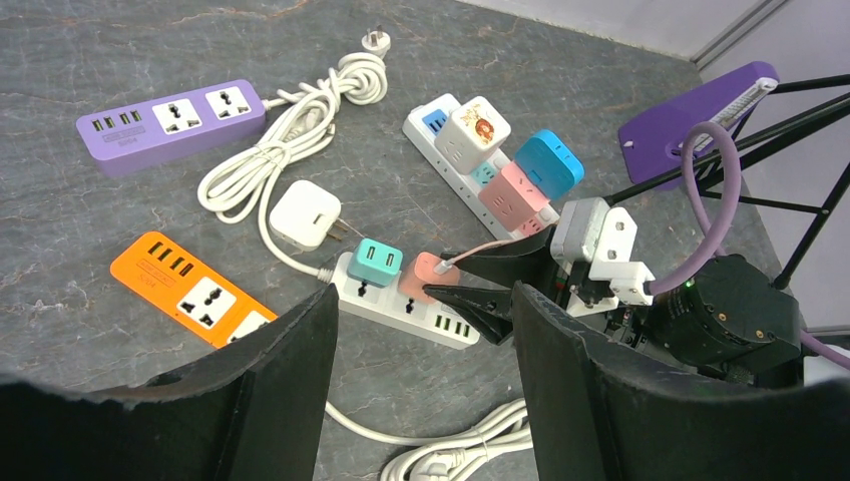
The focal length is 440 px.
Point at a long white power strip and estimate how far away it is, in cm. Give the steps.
Pixel: (429, 321)
Endpoints: (333, 275), (475, 343)
Span in the image = sqrt((475 - 333)^2 + (343 - 275)^2) = 157 px
True span ≈ 15.5 cm
Depth = focal length * true span / span in the image = 440 * 15.5 / 157 = 43.4 cm
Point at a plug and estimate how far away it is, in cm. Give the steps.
Pixel: (308, 207)
Endpoints: (293, 244), (326, 190)
Span in the image = sqrt((326 - 293)^2 + (244 - 190)^2) = 63 px
True span ≈ 6.7 cm
Depth = focal length * true span / span in the image = 440 * 6.7 / 63 = 46.8 cm
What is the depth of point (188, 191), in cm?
41.9
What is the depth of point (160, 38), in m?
0.469
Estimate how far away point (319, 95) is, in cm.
45.8
